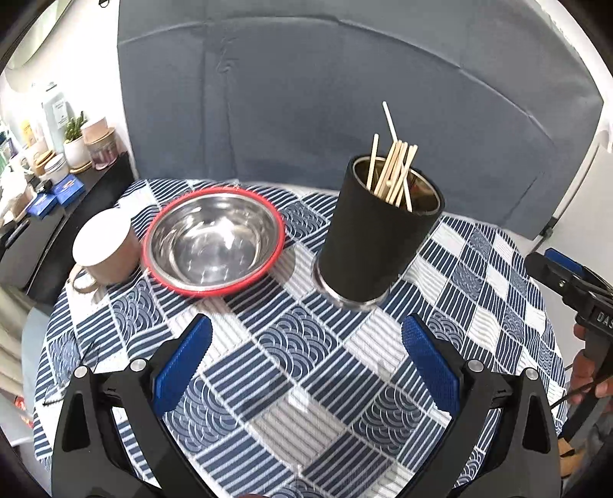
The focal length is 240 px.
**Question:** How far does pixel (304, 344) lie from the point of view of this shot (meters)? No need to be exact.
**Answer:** 0.26

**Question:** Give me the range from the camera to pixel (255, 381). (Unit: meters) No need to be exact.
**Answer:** 0.22

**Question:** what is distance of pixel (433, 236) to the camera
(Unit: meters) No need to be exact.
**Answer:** 0.43

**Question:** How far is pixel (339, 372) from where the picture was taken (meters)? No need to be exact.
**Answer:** 0.24

